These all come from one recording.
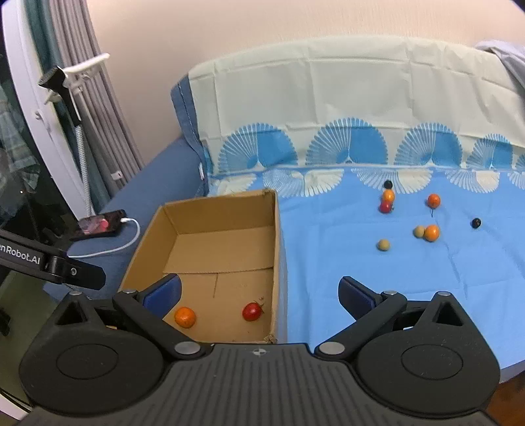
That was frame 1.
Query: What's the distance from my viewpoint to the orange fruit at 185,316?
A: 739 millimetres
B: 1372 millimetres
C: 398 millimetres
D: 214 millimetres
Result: C: 398 millimetres
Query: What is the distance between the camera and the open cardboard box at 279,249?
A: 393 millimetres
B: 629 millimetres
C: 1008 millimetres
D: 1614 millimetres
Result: A: 393 millimetres
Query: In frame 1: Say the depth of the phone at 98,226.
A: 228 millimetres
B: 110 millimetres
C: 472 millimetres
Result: C: 472 millimetres
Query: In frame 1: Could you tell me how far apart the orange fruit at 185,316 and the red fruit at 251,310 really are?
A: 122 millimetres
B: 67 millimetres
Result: A: 122 millimetres
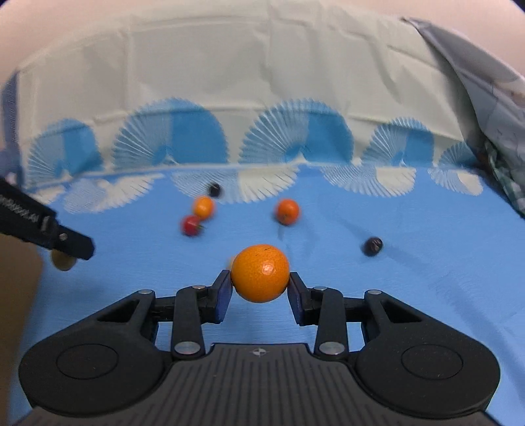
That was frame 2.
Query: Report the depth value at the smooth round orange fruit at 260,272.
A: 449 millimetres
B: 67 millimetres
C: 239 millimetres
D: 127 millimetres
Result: D: 127 millimetres
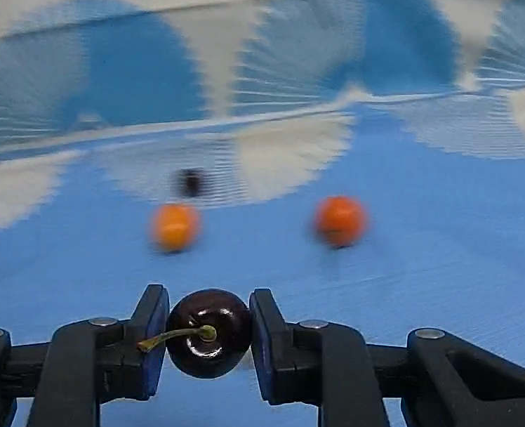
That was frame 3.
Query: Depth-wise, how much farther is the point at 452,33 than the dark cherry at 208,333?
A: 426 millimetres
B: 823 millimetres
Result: A: 426 millimetres
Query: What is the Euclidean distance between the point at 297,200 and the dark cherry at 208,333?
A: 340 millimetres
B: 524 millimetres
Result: A: 340 millimetres
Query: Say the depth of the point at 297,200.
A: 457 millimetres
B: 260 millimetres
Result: A: 457 millimetres
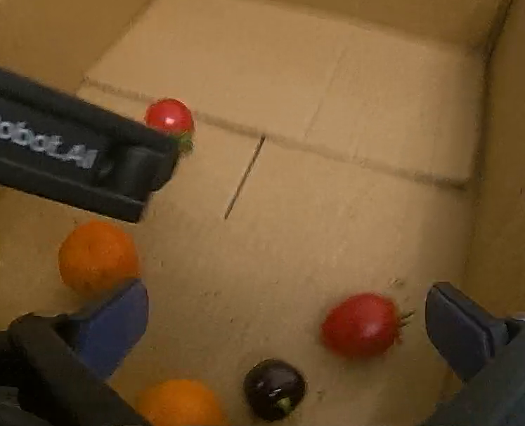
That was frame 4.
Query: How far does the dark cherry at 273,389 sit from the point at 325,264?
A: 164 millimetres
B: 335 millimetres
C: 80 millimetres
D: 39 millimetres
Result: C: 80 millimetres
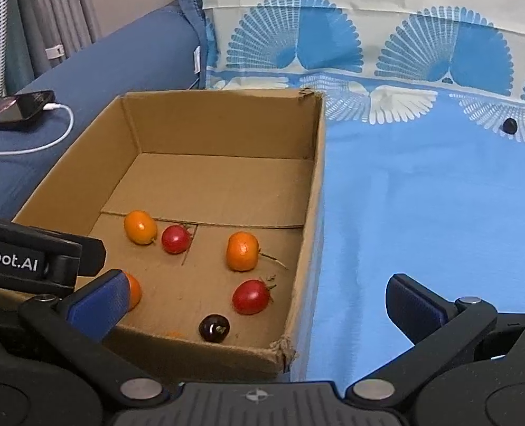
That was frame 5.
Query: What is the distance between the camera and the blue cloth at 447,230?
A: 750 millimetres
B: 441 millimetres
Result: B: 441 millimetres
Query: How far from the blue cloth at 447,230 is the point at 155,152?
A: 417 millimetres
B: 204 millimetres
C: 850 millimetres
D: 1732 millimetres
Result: A: 417 millimetres
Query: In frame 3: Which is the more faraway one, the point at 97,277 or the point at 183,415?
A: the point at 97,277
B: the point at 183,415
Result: A: the point at 97,277
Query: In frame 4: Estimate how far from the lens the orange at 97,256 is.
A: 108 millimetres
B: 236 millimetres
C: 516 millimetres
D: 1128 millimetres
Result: B: 236 millimetres
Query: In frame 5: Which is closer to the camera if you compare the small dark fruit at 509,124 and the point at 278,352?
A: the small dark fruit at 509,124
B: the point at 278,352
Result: B: the point at 278,352
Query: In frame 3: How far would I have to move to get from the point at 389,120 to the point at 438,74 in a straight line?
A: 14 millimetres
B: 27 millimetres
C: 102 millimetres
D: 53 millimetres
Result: C: 102 millimetres
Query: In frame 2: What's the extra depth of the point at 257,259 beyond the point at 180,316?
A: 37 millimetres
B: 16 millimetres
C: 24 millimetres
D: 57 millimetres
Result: D: 57 millimetres
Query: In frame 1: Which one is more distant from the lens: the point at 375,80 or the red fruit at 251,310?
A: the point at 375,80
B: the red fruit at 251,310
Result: A: the point at 375,80
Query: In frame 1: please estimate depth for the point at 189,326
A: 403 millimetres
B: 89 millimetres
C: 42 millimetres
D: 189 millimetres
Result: A: 403 millimetres
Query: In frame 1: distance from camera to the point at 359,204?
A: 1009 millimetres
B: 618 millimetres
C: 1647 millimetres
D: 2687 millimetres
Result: B: 618 millimetres
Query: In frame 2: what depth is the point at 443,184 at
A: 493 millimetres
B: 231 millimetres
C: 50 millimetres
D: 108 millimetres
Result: A: 493 millimetres
